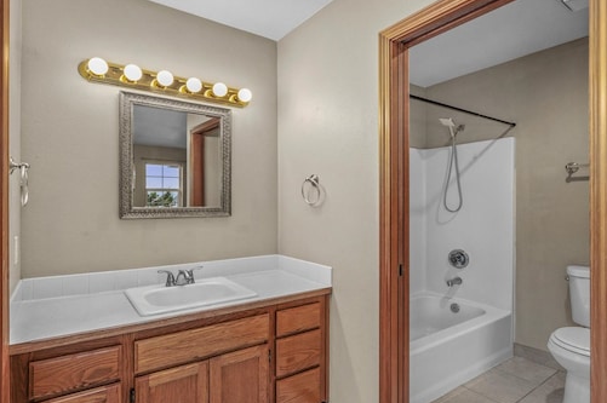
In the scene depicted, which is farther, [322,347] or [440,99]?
[440,99]

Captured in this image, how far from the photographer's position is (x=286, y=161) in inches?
99.7

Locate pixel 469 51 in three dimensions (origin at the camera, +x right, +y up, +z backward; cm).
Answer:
(126, 114, -283)

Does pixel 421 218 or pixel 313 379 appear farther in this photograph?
pixel 421 218

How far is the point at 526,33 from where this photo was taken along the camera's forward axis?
2.57 m

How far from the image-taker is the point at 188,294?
2.03m

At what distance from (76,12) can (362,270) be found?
209 cm

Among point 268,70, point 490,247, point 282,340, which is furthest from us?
point 490,247

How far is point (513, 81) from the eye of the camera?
9.94ft

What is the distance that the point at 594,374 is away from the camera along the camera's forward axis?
1.13 meters

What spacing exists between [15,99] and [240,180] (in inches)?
50.9

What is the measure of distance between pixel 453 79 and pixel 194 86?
2431 mm

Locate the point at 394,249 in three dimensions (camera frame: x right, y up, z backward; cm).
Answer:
(45, -25, -178)

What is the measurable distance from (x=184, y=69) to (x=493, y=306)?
305 centimetres

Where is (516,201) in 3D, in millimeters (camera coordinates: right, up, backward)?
(1749, -7, -3007)

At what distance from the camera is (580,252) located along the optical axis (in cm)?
265

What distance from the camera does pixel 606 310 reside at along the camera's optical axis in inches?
43.3

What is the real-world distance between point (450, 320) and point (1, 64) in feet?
11.6

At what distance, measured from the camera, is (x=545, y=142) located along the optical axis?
9.36 ft

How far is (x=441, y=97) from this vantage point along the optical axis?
3.51 meters

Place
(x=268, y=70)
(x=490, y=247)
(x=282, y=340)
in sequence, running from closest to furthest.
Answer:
(x=282, y=340) < (x=268, y=70) < (x=490, y=247)

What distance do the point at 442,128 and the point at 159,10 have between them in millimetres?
2625

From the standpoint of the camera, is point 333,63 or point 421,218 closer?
point 333,63
